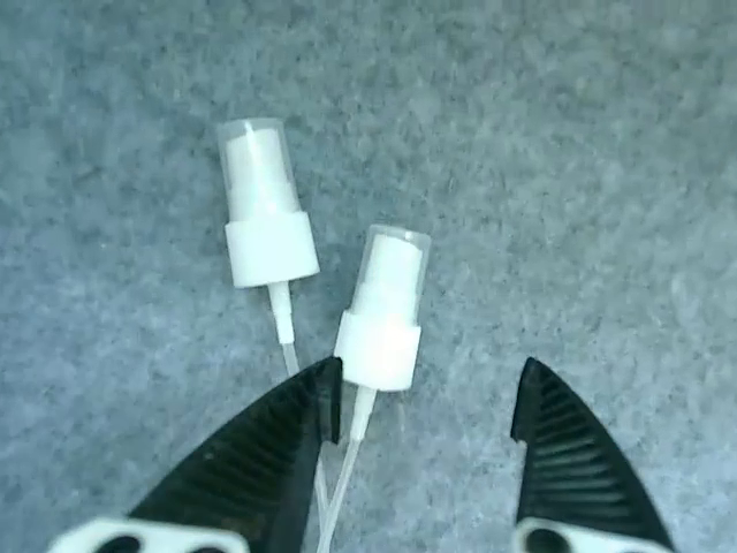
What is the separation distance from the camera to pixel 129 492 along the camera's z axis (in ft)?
0.53

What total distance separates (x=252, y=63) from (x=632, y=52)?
107mm

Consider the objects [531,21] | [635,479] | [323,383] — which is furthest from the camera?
[531,21]

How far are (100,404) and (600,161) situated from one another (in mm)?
164

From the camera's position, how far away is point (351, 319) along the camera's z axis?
0.453ft

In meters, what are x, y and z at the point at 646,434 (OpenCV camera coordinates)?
(0.081, 0.048, 0.160)

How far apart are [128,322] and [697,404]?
0.17 m

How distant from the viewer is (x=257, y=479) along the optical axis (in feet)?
0.29

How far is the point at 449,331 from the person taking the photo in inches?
6.11

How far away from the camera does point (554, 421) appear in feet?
0.34

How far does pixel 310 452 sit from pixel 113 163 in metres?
0.10

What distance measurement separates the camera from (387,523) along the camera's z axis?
0.16 meters

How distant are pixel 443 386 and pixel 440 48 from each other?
0.10 metres

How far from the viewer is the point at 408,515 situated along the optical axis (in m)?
0.16

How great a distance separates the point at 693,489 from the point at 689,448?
0.01 meters

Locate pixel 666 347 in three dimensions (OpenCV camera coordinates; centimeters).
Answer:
(8.6, 2.1, 15.7)

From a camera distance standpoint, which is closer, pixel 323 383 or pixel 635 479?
pixel 635 479

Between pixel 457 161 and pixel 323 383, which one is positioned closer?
pixel 323 383

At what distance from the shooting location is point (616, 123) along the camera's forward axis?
0.488ft

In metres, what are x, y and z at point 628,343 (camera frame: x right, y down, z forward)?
(0.074, 0.020, 0.156)

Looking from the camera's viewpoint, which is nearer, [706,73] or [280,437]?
[280,437]

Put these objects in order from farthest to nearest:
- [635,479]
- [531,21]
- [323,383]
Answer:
1. [531,21]
2. [323,383]
3. [635,479]

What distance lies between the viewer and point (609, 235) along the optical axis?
6.01 inches
